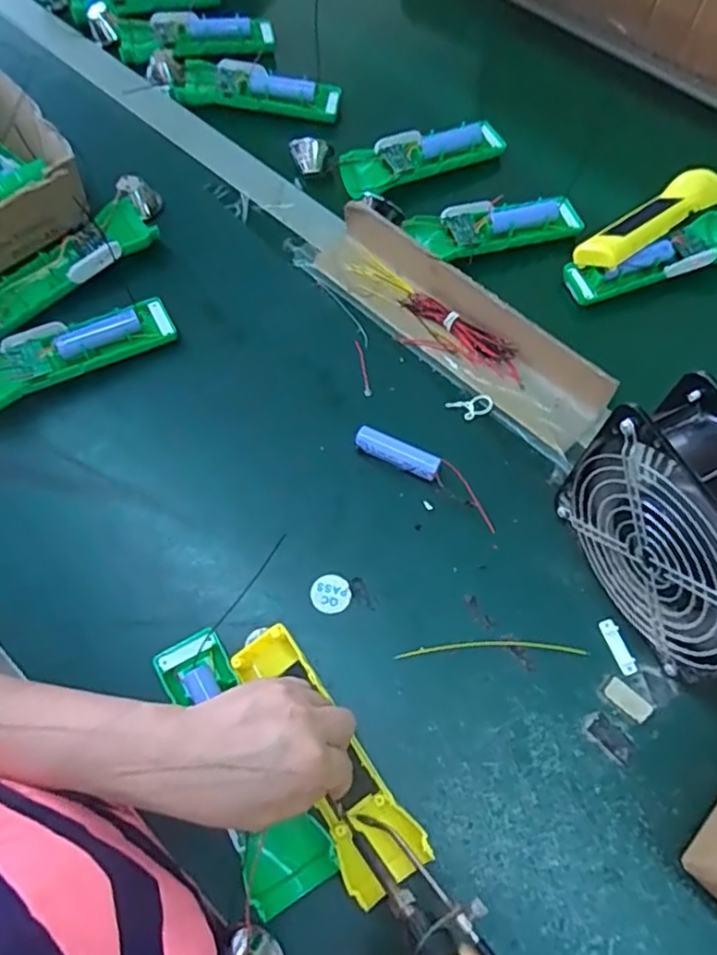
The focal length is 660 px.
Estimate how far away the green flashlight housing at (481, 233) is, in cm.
58.9
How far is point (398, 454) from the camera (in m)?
0.484
